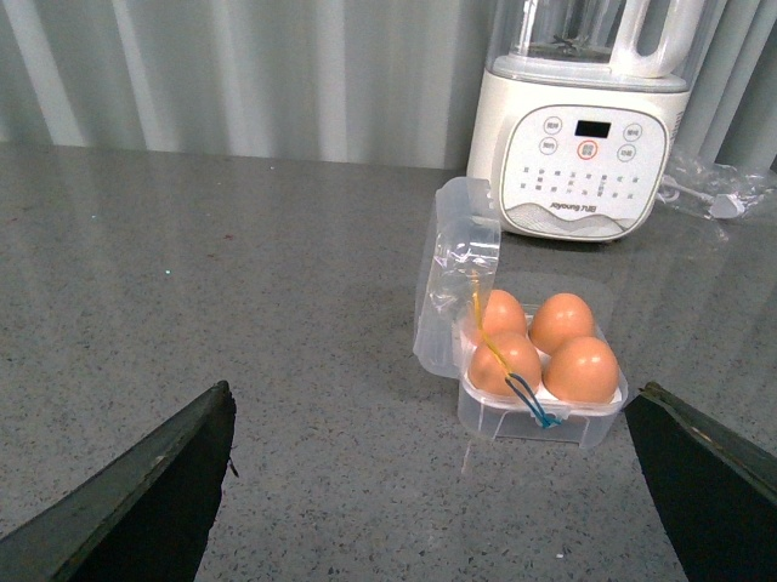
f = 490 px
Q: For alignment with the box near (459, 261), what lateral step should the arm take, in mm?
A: Looks like 26 millimetres to the right.
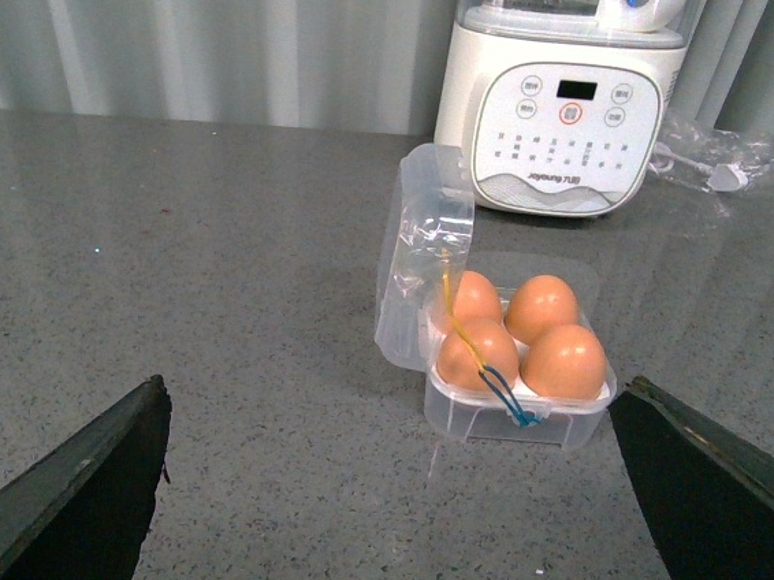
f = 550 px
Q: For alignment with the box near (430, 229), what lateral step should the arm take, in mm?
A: Looks like 30 millimetres to the right.
